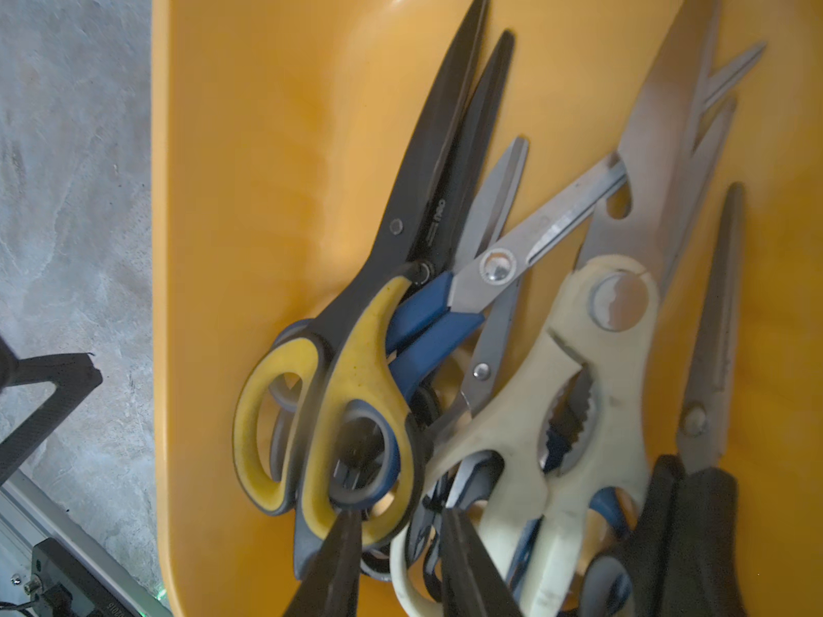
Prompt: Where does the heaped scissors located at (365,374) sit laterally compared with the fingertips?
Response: left by 1.3 cm

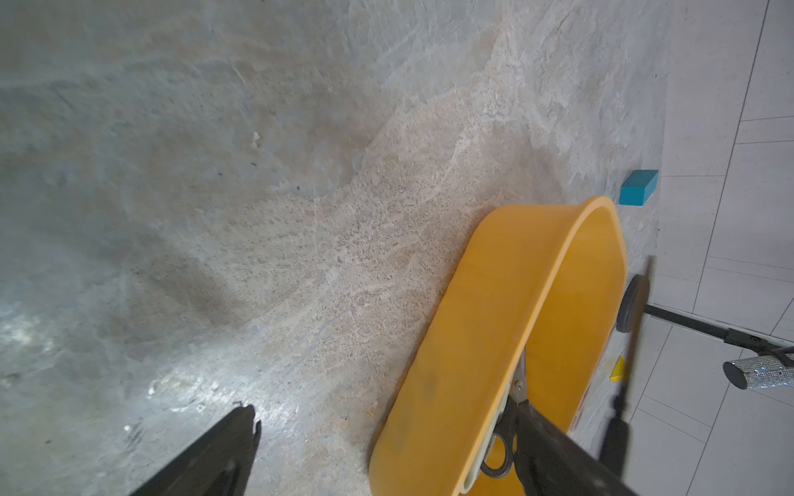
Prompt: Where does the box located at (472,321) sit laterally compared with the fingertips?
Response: right by 4.8 cm

